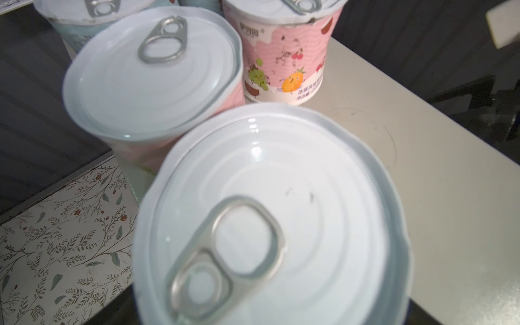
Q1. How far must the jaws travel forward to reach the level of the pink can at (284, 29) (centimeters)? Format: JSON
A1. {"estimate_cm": 5}

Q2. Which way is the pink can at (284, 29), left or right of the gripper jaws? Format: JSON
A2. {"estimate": "right"}

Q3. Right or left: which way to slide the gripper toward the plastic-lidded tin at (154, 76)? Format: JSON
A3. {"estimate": "left"}

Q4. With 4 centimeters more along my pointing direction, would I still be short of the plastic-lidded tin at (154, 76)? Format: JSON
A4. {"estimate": false}

